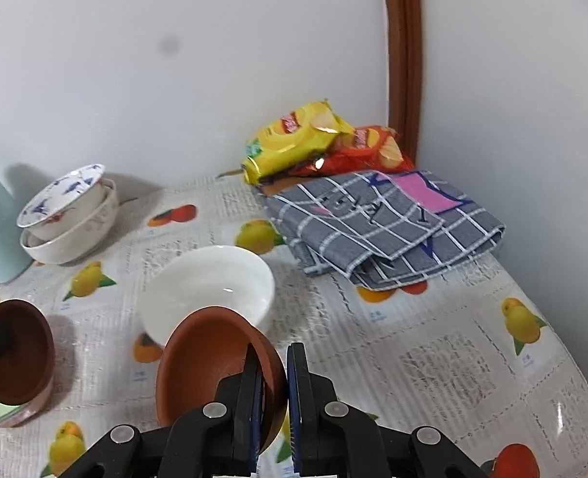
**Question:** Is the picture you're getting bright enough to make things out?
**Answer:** Yes, it's well lit.

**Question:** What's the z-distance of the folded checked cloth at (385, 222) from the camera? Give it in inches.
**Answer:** 14.1

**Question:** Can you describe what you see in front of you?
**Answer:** I see a table with a fruit-patterned covering, holding brown and white bowls, a folded grey checked cloth, and yellow and red packets near the wall, with my black gripper at the bottom.

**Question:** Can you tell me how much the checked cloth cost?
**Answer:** No, I can't tell its price from a photo.

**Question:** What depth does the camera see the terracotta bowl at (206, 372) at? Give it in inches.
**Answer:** 5.2

